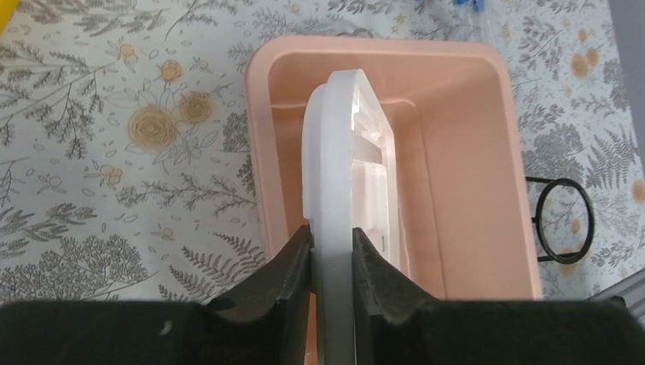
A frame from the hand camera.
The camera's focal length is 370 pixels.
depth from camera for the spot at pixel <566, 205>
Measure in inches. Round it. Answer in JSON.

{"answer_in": 21}

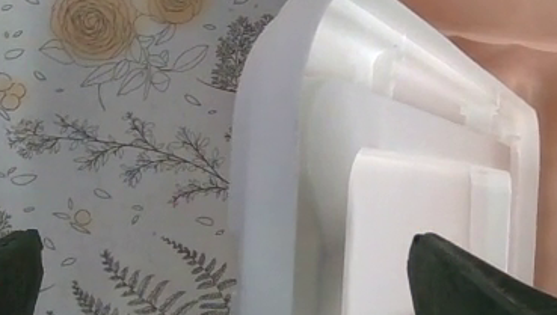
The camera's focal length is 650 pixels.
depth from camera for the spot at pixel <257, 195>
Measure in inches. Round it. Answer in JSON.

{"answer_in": 5}

